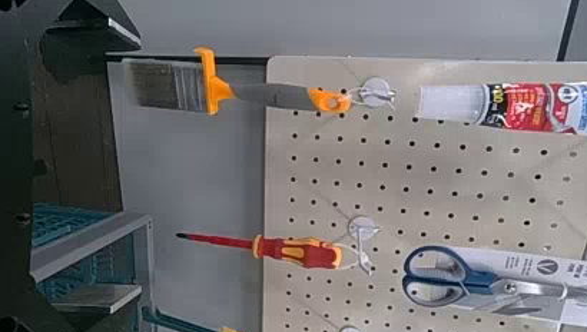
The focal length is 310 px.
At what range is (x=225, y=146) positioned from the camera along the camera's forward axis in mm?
454

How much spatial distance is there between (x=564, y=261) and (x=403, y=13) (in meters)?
0.325

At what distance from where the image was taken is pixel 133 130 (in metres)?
0.479

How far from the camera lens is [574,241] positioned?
36.6cm

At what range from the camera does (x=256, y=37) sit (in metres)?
0.421

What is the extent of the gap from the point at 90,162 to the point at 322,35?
378 millimetres

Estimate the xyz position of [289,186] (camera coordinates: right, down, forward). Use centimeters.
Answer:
(-0.5, 2.8, 41.8)

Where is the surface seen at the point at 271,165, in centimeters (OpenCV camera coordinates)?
(-3.0, -0.1, 41.7)

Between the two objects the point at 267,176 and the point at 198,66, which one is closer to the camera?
the point at 198,66

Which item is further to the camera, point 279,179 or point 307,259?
point 279,179

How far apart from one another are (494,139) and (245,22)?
1.133 feet

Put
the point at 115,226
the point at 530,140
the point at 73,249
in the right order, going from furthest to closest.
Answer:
the point at 530,140
the point at 115,226
the point at 73,249

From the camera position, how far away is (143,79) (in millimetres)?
341

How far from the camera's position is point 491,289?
30.7 cm

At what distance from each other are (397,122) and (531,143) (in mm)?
152

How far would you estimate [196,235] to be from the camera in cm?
37.8

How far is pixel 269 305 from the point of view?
464 millimetres

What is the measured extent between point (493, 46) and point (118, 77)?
20.11 inches

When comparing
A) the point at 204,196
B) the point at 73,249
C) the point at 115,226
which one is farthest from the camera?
the point at 204,196

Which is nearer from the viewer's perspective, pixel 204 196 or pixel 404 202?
pixel 404 202

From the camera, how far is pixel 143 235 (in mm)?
348

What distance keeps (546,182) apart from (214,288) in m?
0.495

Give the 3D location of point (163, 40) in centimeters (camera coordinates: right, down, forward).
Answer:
(-18.7, -18.1, 44.9)
